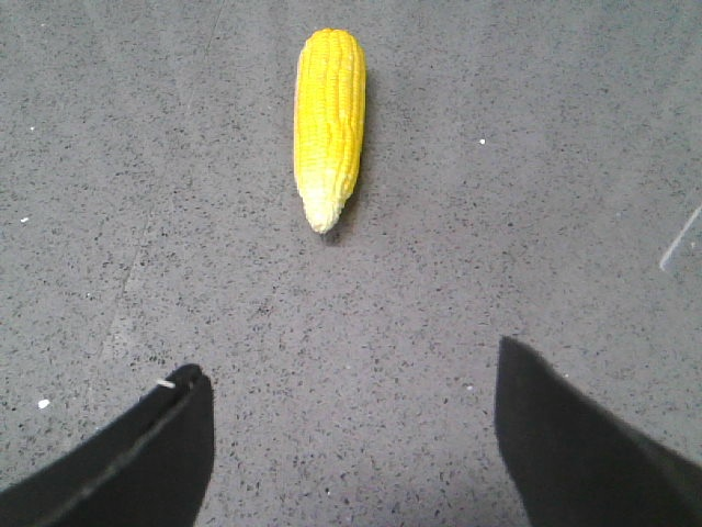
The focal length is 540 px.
Required end-effector translation to the corn (mm)? Return JSON. Positive means right and up and forward.
=> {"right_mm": -17, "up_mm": 45, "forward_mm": 285}
